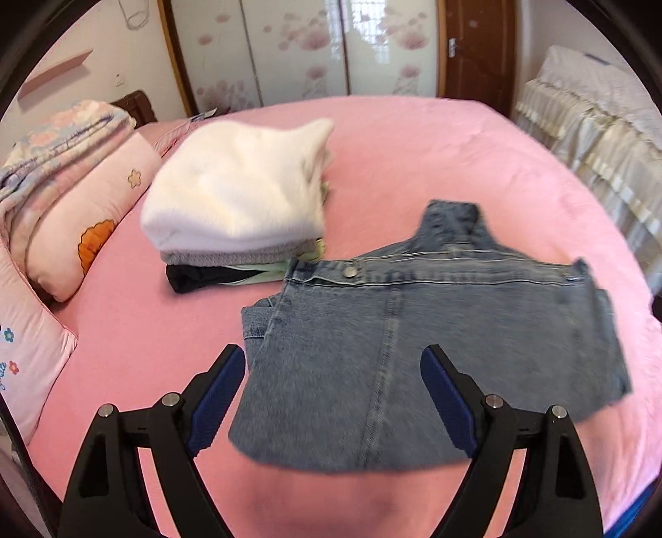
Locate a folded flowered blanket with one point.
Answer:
(54, 145)

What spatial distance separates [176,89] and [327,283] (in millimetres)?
2275

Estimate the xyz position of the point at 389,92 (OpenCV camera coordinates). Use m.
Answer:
(0.450, -1.415, 1.502)

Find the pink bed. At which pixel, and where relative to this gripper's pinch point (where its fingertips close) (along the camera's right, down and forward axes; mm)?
(414, 157), offset (205, -332, 413)

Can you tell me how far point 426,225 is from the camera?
13.94 inches

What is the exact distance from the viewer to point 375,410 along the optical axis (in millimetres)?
213

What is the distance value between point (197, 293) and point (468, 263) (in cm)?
39.8

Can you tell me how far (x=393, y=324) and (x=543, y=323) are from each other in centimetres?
21.2

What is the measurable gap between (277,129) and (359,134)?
1.081ft

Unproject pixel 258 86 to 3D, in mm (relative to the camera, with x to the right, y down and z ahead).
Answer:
(-551, -1490, 1485)

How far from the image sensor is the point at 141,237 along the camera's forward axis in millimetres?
465

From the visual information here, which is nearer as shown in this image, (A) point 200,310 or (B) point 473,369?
(B) point 473,369

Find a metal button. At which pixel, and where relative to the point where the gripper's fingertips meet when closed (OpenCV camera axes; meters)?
[351, 271], offset (0.027, -0.046, 0.188)

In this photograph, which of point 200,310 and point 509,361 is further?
point 200,310

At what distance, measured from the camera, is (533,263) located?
0.969 ft

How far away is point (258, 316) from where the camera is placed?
0.30 meters

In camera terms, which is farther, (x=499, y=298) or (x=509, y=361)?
(x=499, y=298)

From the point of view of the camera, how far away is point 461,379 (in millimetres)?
81

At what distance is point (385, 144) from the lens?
1.978 ft

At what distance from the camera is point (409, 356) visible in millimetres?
245
